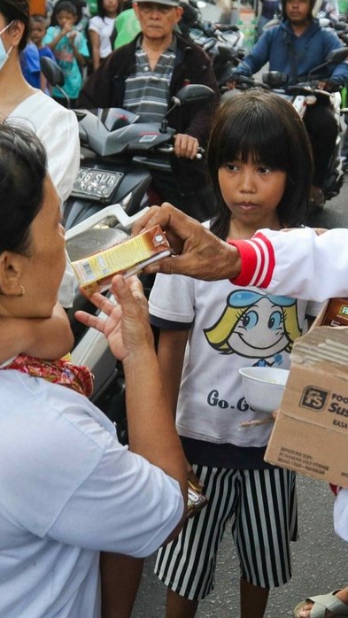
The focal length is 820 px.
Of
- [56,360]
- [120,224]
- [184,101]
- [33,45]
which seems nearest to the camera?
[56,360]

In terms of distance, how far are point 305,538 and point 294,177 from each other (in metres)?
1.45

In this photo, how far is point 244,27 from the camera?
21737 mm

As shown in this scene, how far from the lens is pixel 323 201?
6880mm

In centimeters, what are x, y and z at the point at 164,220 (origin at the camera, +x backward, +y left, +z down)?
(-162, 2, -17)

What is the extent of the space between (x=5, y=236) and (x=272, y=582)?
1.28 metres

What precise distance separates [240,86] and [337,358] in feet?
18.6

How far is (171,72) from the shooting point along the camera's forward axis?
433 centimetres

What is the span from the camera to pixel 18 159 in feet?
4.03

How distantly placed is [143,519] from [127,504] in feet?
0.15

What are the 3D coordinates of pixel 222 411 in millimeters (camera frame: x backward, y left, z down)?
(-1975, -117, 246)

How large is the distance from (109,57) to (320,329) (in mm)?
3558

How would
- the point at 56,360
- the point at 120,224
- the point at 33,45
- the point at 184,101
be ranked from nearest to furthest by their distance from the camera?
1. the point at 56,360
2. the point at 120,224
3. the point at 184,101
4. the point at 33,45

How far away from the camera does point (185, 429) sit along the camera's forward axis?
2020 millimetres

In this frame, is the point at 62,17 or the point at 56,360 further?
the point at 62,17

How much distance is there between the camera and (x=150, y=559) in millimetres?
2844

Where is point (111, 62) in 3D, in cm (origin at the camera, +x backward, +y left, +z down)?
(-440, 34, -133)

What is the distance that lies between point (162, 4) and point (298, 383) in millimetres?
3528

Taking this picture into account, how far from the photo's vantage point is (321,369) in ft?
4.17

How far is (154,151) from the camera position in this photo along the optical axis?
382 centimetres

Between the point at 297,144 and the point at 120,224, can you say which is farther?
the point at 120,224

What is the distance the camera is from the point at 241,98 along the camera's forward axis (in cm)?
208
